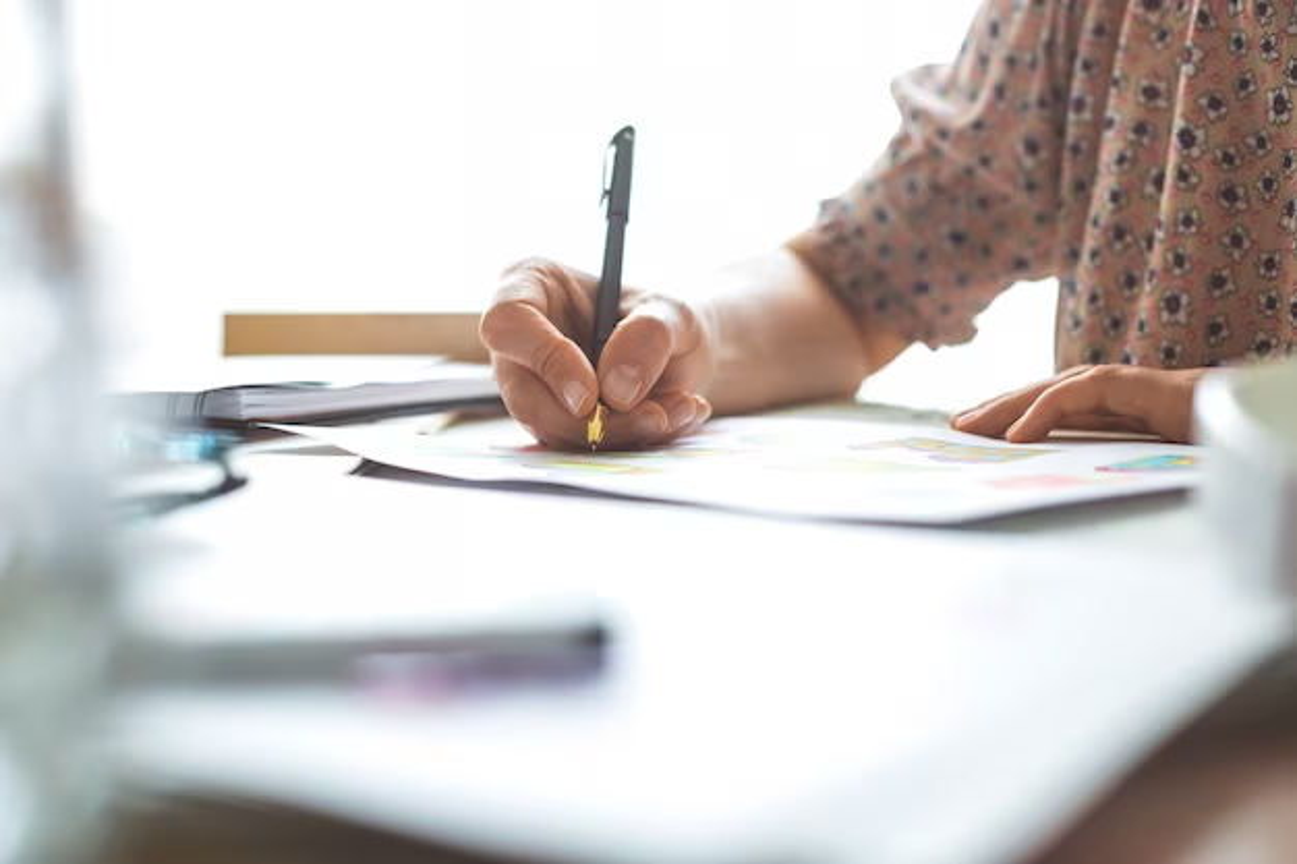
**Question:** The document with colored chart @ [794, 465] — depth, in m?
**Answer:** ~0.721 m

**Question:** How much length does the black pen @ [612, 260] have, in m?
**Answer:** ~0.138 m

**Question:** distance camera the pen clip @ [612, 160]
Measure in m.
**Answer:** ~0.851 m

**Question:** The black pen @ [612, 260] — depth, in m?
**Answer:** ~0.847 m

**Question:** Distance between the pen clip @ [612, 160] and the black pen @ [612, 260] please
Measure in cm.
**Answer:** ~4.4 cm

